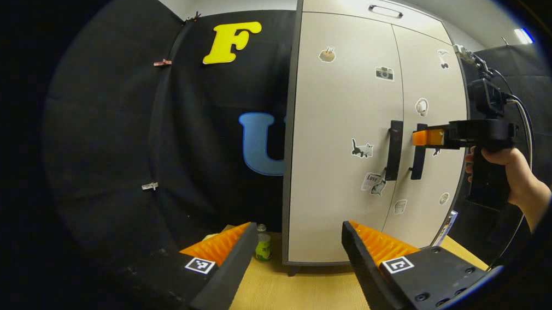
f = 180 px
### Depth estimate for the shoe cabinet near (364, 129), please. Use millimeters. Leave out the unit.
329

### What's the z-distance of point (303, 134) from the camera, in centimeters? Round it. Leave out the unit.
35

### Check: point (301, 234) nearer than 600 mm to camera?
Yes.

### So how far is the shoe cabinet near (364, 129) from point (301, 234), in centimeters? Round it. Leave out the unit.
33

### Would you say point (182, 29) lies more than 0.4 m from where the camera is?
Yes.

